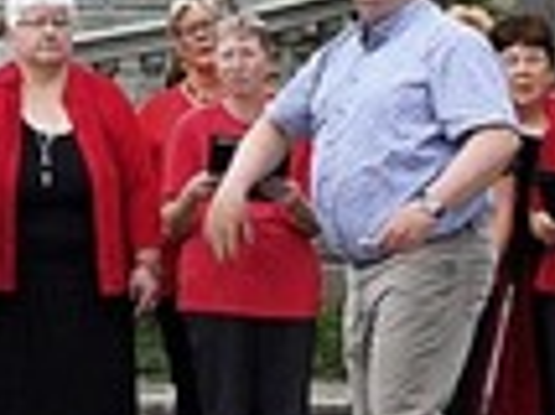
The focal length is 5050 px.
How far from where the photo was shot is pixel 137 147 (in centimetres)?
1370

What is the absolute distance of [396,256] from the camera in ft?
36.5

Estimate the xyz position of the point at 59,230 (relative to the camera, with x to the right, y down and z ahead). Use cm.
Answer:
(-59, 6, 1361)

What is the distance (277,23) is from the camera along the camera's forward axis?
2254 centimetres

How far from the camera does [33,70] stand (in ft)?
44.6

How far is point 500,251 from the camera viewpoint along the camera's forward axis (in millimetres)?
13369

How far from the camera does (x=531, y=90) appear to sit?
13.4 meters

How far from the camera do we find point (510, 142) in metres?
11.0

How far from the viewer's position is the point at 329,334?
19.4 meters

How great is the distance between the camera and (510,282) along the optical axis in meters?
13.5

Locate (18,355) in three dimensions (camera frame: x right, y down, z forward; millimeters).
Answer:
(-702, 401, 13662)
